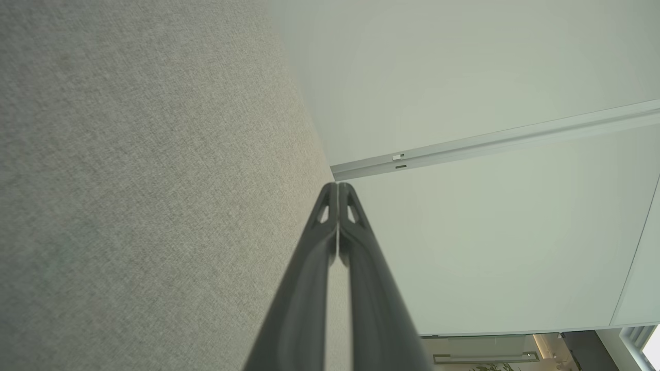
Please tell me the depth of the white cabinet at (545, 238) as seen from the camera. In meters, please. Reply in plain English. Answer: 0.857 m, roughly.
